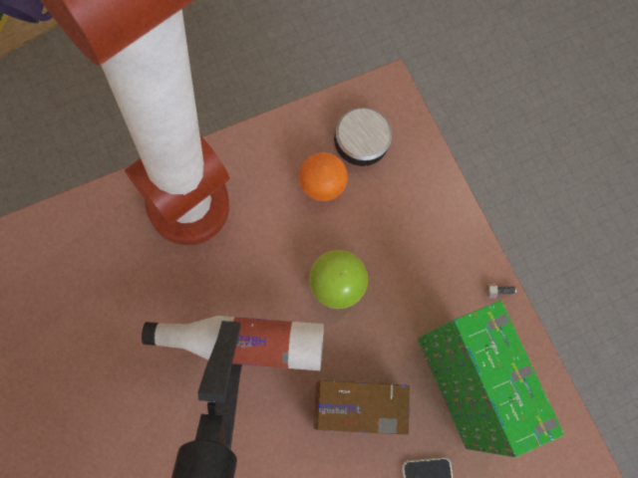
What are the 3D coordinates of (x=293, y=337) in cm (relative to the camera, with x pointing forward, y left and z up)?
(88.6, 3.2, -12.3)

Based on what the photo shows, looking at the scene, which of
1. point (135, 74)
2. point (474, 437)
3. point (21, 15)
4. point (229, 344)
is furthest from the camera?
point (21, 15)

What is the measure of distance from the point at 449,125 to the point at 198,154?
1.221 meters

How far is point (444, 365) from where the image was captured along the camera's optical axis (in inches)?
36.87

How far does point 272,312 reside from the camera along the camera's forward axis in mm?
1016

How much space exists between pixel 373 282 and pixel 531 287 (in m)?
0.892

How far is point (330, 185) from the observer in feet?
3.304

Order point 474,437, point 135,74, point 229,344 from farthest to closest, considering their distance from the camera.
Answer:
point 474,437 → point 229,344 → point 135,74

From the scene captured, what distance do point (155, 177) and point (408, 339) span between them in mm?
437

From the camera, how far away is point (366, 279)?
0.981 metres

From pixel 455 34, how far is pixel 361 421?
1357 millimetres

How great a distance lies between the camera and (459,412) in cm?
95.1

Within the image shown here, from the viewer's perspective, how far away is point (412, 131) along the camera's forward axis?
110.1 cm

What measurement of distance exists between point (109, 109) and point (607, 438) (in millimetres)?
1498

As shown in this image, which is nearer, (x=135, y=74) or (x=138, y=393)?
(x=135, y=74)

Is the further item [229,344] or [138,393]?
[138,393]

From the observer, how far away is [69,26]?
0.435 metres

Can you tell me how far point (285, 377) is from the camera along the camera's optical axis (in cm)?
99.5

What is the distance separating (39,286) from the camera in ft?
3.284

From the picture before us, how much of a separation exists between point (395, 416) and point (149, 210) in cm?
44.4

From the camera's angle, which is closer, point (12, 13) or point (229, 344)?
point (229, 344)

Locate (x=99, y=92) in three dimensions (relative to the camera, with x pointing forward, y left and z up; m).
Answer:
(1.842, 0.573, 0.383)

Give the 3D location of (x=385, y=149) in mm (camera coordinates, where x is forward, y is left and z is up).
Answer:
(1055, -99, 133)
